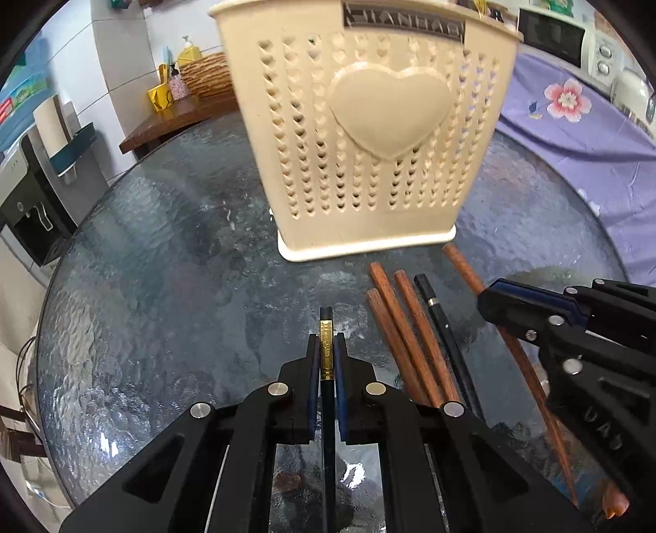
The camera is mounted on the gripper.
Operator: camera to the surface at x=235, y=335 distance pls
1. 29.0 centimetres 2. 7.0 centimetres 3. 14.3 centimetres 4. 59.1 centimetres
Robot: 3
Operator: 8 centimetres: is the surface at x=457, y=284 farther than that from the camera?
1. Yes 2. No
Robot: 1
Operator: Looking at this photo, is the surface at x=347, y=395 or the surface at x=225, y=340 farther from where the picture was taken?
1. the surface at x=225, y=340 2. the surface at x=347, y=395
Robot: 1
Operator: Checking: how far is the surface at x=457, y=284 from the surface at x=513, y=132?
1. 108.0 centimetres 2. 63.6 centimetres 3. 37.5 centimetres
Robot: 2
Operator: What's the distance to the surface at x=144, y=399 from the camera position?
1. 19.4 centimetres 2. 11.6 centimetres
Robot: 2
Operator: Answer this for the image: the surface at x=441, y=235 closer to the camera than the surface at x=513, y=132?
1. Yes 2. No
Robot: 1
